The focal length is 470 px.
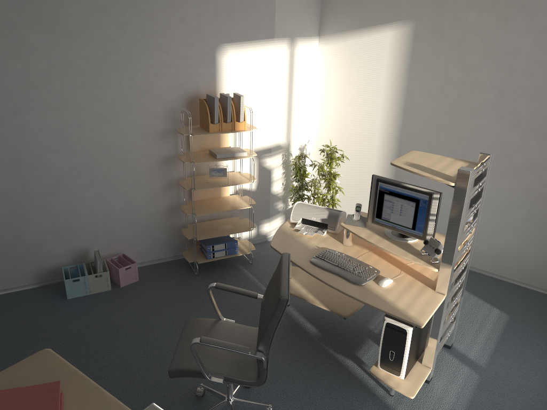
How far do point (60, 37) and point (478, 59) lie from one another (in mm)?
3534

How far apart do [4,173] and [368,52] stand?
3.55m

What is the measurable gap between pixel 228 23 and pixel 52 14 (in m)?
1.44

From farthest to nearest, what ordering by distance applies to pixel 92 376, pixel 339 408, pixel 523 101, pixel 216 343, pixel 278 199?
pixel 278 199
pixel 523 101
pixel 92 376
pixel 339 408
pixel 216 343

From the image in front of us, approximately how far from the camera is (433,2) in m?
4.32

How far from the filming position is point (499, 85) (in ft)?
13.7

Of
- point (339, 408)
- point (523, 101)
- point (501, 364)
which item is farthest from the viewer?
point (523, 101)

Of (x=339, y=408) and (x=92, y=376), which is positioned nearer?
(x=339, y=408)

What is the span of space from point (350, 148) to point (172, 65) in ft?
7.04

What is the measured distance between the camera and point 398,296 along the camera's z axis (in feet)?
9.86

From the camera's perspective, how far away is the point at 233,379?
2609 millimetres

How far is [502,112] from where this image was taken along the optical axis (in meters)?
4.24

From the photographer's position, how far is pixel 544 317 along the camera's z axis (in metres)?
4.09

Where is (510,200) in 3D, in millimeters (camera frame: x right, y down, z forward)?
(2214, -37, 4417)

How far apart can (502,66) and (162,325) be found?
3639 millimetres

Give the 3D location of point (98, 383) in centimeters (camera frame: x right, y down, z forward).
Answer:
(-119, 121, 323)

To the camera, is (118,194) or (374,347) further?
(118,194)

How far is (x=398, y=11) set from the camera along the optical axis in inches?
178

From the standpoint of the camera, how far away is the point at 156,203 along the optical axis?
4559 mm

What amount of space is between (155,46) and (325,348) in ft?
9.38

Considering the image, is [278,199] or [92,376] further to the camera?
[278,199]

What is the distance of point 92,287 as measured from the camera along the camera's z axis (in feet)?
13.8

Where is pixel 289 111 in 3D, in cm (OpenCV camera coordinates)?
(17, -99, 501)
